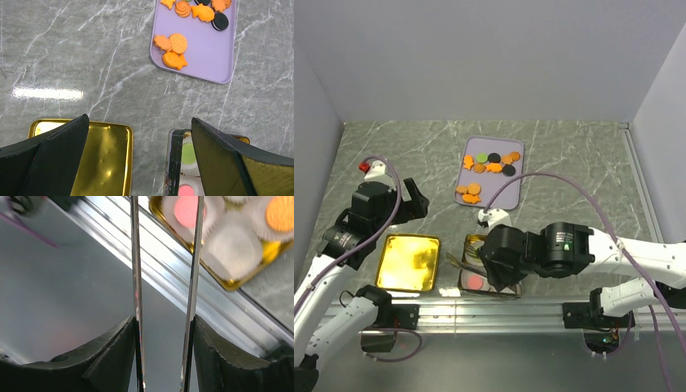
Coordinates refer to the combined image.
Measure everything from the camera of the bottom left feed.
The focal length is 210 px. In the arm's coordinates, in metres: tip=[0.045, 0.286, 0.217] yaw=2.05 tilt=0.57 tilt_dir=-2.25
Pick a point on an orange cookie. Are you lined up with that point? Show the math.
Orange cookie: at (285, 211)
Spot straight below the gripper: (201, 264)
Gap right in the picture ≈ 0.107 m
Gap up in the picture ≈ 0.076 m
Picture right, in the arm's axes = (cos(yaw), sin(yaw)) = (cos(2.05), sin(2.05)) = (-0.461, 0.887)
Picture up, in the arm's axes = (-sin(yaw), cos(yaw)) = (-0.887, -0.461)
Move = gap right × picture right + gap up × picture up = 0.107 × (-0.461, 0.887) + 0.076 × (-0.887, -0.461) = (-0.117, 0.060) m
Goal = tip + move = (0.045, 0.286) + (-0.117, 0.060) = (-0.072, 0.346) m
Distance to move = √((-0.117)² + 0.060²) = 0.131 m
Lined up (within 0.02 m)? 0.131 ≥ 0.02, so no
